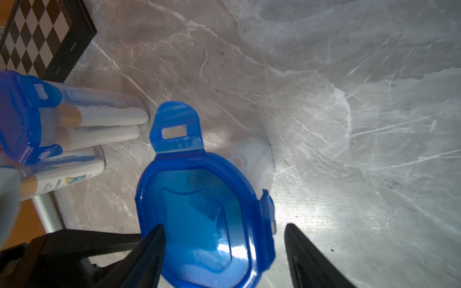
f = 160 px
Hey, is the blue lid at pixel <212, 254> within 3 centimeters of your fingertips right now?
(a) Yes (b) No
a
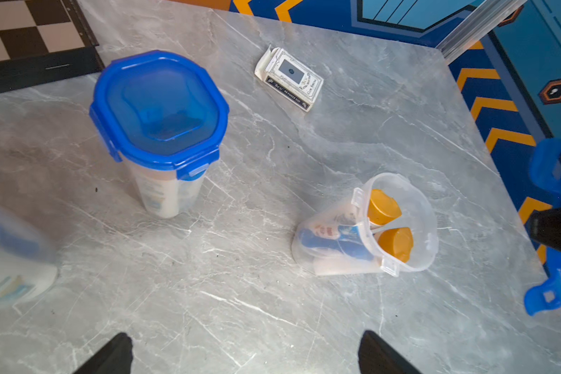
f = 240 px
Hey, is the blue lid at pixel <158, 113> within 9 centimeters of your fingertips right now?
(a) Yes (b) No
b
